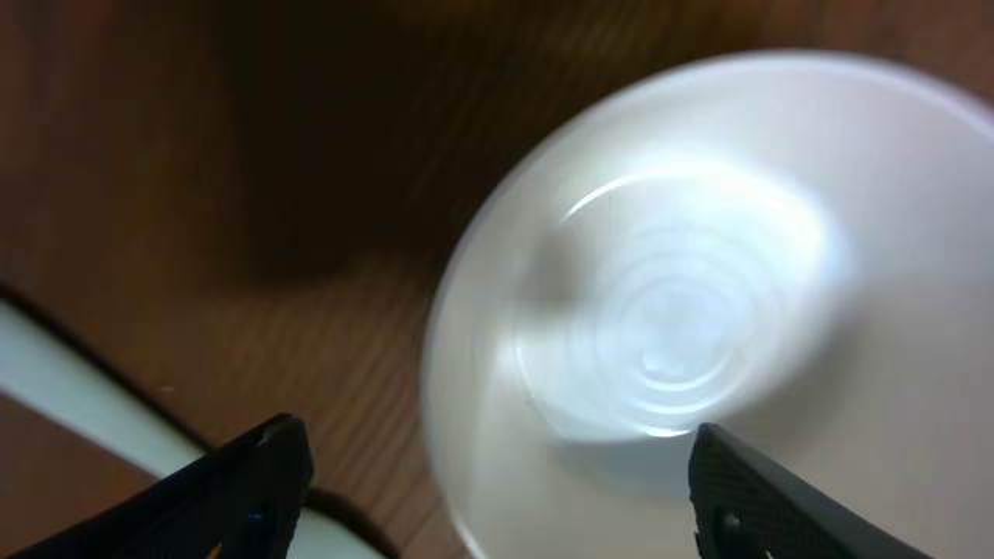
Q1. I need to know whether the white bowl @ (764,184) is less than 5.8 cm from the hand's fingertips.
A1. nope

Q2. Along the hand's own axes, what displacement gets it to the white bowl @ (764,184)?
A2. 7.0 cm to the right; 3.9 cm up; 5.6 cm forward

